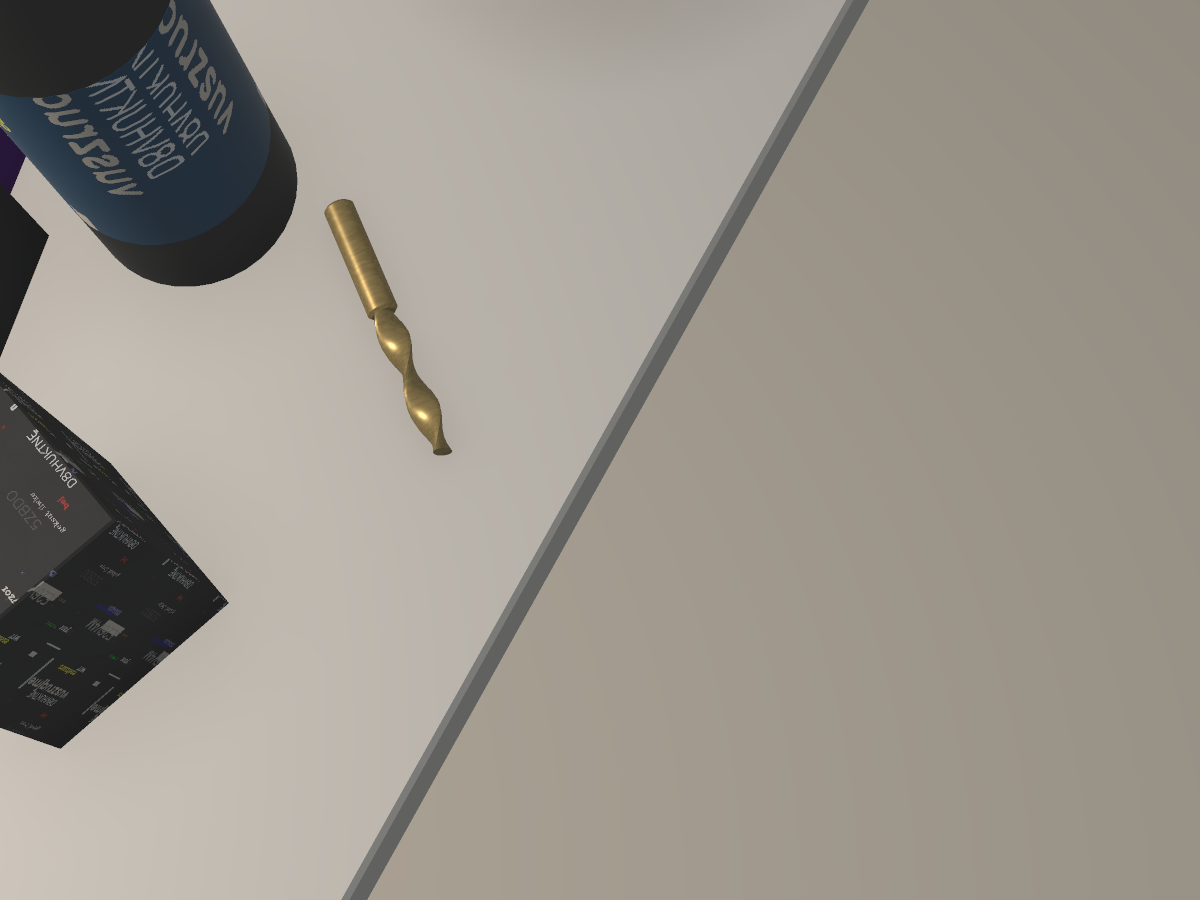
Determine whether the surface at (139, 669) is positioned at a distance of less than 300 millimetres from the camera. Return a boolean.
False
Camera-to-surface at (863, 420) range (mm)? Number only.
1338
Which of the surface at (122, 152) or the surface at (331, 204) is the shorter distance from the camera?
surface at (122, 152)
